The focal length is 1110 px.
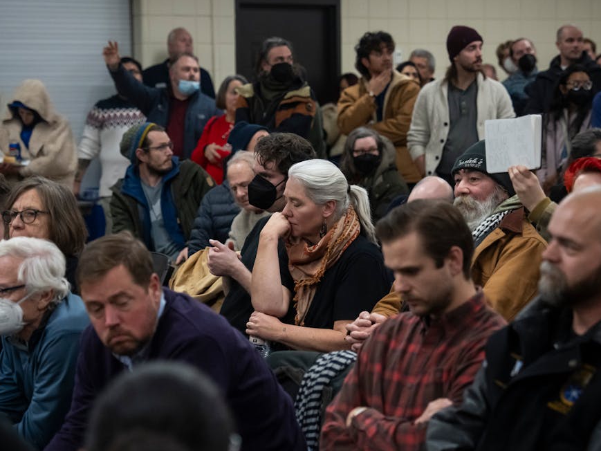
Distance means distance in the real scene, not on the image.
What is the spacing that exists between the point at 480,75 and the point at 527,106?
578mm

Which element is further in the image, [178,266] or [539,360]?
[178,266]

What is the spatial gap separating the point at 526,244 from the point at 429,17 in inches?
276

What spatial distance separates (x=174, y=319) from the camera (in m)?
2.86

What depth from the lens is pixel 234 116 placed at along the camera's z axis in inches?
284

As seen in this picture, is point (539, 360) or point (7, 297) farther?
point (7, 297)

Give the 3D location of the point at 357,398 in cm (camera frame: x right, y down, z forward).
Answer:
(15, 44, 279)

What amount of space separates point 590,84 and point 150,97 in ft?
10.1

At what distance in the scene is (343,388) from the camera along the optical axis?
2.82 m

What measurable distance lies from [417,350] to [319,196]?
4.48 feet

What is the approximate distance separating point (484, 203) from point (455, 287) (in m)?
1.49

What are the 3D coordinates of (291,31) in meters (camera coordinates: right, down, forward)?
(-0.08, -1.73, 9.91)

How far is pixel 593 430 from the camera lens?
7.56 feet

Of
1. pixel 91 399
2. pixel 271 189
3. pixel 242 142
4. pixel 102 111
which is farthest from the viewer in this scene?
pixel 102 111

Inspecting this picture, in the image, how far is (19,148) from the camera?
24.5 ft

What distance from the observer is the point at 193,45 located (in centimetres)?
942

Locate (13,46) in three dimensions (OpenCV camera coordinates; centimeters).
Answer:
(-233, -145, 902)

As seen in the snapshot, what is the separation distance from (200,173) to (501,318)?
370cm

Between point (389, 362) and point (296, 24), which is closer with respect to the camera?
point (389, 362)

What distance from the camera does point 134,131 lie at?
6337mm

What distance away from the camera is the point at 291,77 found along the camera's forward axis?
6.83 m

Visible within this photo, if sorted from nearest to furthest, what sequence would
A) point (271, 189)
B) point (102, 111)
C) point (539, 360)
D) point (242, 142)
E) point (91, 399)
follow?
1. point (539, 360)
2. point (91, 399)
3. point (271, 189)
4. point (242, 142)
5. point (102, 111)

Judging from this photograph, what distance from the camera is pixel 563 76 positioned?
7.33 m
